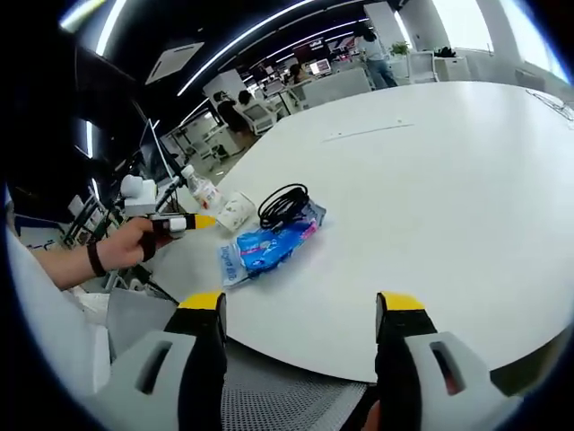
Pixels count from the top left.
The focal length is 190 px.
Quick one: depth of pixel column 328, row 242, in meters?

Around 0.28 meters

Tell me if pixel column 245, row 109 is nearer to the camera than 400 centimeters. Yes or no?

Yes

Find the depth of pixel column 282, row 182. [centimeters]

Around 49 centimeters

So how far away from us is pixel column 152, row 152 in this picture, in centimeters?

Around 53 centimeters

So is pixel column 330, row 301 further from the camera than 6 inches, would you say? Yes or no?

Yes

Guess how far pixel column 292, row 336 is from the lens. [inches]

Around 8 inches

